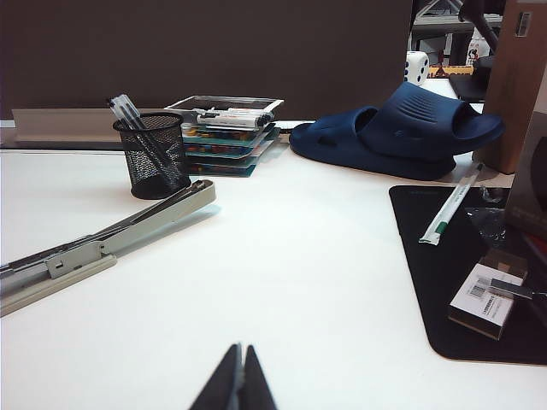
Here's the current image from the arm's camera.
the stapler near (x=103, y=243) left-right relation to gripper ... left
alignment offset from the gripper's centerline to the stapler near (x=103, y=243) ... left by 6.8 in, down by 6.3 in
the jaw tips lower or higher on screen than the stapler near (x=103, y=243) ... lower
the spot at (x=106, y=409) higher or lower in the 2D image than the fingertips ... lower
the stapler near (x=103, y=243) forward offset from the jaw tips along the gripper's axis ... 9.8 in
